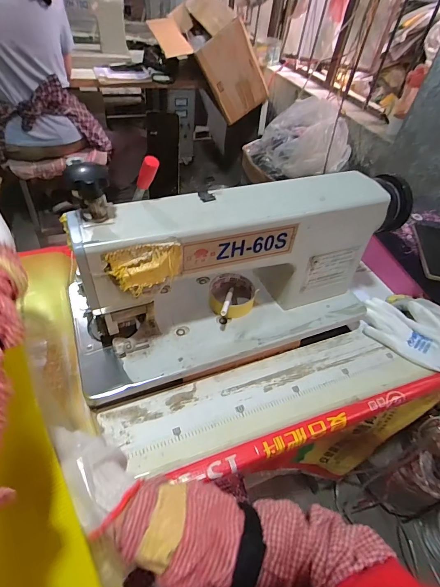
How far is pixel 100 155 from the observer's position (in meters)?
1.50

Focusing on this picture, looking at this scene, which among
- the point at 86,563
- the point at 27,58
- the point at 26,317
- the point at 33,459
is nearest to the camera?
the point at 86,563

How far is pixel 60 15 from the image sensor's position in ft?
4.13

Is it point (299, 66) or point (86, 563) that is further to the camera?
point (299, 66)

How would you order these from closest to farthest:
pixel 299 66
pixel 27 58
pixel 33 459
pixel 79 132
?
1. pixel 33 459
2. pixel 27 58
3. pixel 79 132
4. pixel 299 66

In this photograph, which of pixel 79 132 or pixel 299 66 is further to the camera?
pixel 299 66

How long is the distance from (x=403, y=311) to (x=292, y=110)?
1.11m

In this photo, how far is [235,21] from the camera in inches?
57.08

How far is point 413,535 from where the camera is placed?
41.28 inches

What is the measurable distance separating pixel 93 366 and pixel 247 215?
30.7 cm

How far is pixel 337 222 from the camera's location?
1.590 ft

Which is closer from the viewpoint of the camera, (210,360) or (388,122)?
(210,360)

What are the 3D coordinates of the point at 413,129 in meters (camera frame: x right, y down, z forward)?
(0.666, -0.563, 1.125)

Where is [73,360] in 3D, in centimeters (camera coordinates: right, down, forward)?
(-21.8, 10.0, 48.8)

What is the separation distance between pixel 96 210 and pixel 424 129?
3.853 feet

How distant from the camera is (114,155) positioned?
2.25 metres

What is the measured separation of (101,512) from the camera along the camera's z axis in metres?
0.27

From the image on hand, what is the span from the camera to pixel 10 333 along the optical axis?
0.794 feet

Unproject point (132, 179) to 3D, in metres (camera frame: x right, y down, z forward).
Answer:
(-0.629, -0.817, 2.345)

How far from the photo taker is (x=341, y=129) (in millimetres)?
1313

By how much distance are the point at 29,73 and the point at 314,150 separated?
1.10 m

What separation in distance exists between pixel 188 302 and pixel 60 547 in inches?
14.84

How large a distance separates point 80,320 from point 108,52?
1.79 meters
